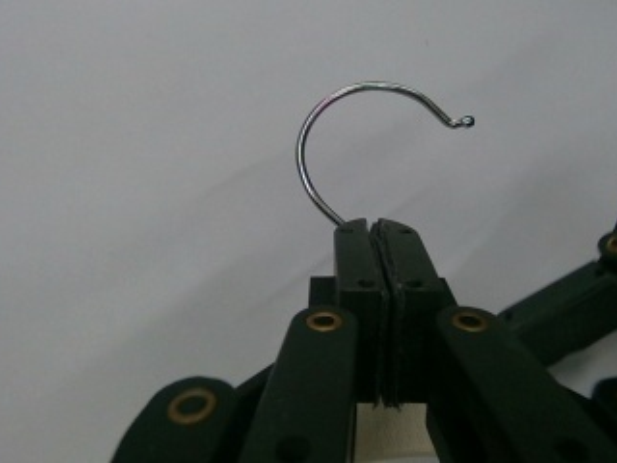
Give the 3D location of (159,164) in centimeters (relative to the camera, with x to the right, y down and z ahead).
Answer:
(-6.8, -3.0, 19.4)

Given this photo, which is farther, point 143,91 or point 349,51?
point 349,51

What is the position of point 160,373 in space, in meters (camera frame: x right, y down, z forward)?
(-0.049, 0.047, 0.142)

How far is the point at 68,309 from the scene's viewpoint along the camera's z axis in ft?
0.509

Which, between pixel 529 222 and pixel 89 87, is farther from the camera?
pixel 89 87

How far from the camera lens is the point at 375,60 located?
23.8cm

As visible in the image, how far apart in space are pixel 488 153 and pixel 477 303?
8.2cm

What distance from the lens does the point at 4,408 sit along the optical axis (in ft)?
0.448

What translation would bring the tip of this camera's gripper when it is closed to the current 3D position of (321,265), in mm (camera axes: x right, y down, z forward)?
(-10, 6, 52)

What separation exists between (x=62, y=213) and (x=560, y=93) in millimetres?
255

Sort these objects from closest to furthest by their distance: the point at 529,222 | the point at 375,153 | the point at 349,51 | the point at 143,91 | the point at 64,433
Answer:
the point at 64,433 < the point at 529,222 < the point at 375,153 < the point at 143,91 < the point at 349,51

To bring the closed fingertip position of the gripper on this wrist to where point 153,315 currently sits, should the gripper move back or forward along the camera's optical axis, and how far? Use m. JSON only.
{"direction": "forward", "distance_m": 0.041}

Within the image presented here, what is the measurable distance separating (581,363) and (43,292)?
7.74 inches

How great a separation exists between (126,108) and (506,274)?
0.195 metres

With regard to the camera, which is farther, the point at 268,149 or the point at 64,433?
the point at 268,149

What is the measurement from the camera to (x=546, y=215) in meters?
0.178

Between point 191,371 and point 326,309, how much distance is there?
84 mm

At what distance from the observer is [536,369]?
0.058 m

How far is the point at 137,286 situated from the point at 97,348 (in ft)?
0.082

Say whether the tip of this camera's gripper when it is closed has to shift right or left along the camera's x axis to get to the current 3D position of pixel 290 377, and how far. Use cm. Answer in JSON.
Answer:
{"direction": "left", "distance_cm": 1.8}

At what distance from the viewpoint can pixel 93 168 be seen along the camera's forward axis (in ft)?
0.633

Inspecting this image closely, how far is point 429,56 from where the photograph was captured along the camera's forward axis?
0.241 m

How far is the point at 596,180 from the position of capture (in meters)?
0.188

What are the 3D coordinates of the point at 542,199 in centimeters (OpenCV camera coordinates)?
(10.5, -1.4, 18.2)

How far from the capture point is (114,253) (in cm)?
16.8

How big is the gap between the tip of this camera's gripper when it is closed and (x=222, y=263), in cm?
7.2

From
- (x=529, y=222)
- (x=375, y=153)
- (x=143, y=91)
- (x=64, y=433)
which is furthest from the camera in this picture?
(x=143, y=91)
